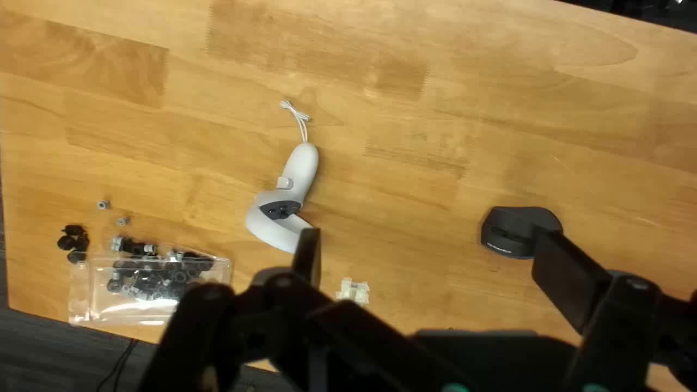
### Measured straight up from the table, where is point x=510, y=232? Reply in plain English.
Measured up from the table, point x=510, y=232 is at 2.6 cm.

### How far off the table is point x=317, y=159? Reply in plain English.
Measured up from the table, point x=317, y=159 is at 2.3 cm.

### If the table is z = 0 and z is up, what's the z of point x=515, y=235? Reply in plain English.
Relative to the table, the height of point x=515, y=235 is 2.9 cm.

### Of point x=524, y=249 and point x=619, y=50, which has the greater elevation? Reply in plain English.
The one that's higher is point x=524, y=249.

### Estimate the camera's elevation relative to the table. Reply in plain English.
The camera is 52.0 cm above the table.

